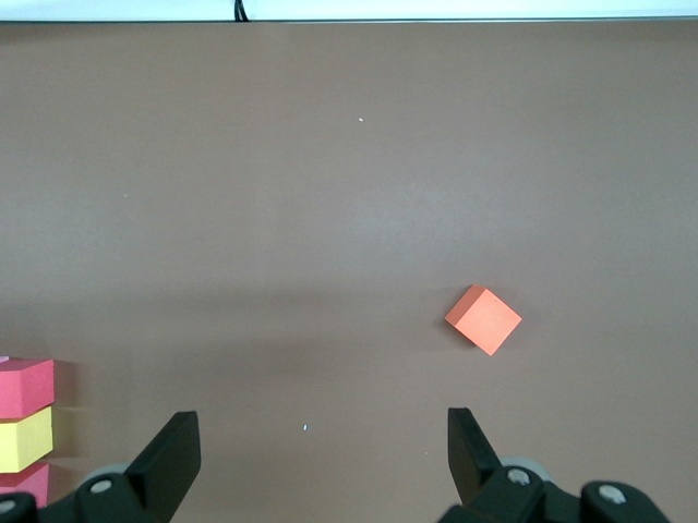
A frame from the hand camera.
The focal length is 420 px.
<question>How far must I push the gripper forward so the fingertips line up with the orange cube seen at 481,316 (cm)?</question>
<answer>35 centimeters</answer>
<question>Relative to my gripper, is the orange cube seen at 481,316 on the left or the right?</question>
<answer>Right</answer>
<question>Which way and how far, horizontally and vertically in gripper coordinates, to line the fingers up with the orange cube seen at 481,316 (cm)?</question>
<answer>17 centimeters right; 5 centimeters down</answer>
